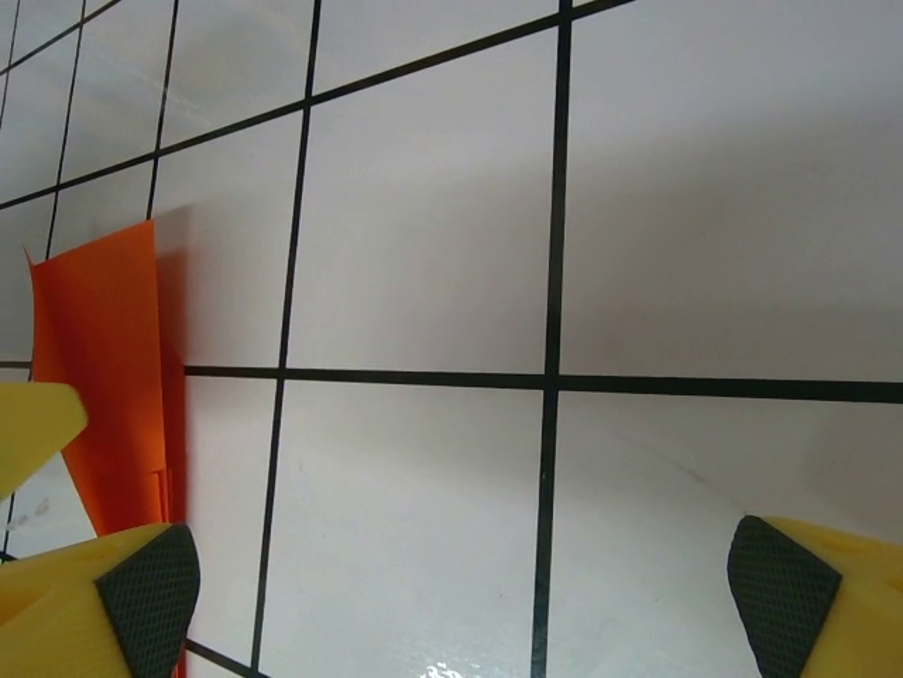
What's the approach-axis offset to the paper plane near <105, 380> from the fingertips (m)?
0.133
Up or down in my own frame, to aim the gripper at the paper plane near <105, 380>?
down
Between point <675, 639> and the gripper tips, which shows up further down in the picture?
point <675, 639>
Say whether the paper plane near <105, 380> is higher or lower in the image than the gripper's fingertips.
higher
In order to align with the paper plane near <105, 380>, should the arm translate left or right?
left
